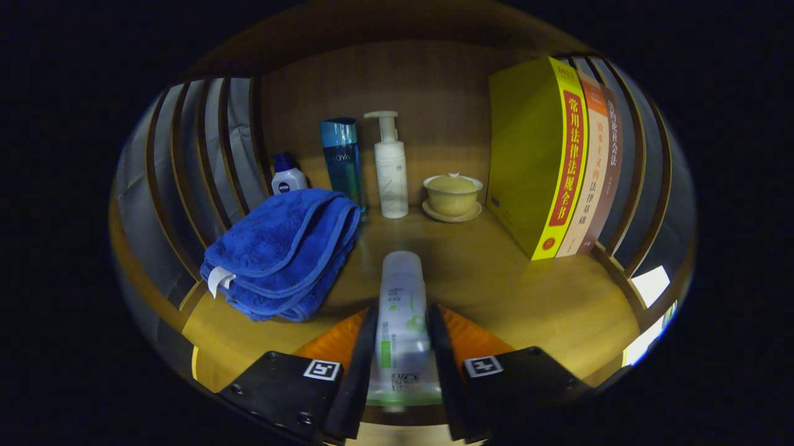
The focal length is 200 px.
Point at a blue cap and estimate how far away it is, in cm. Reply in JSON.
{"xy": [284, 160], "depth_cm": 27.4}
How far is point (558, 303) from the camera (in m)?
0.145
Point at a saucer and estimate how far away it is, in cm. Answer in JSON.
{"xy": [460, 218], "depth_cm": 27.7}
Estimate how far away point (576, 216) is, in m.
0.163
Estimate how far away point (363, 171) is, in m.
0.310
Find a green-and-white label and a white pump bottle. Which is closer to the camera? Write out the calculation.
Green-and-white label: at (402, 298), depth ≈ 12.9 cm
White pump bottle: at (391, 167), depth ≈ 27.1 cm
Depths: 12.9 < 27.1
Closer to the camera: green-and-white label
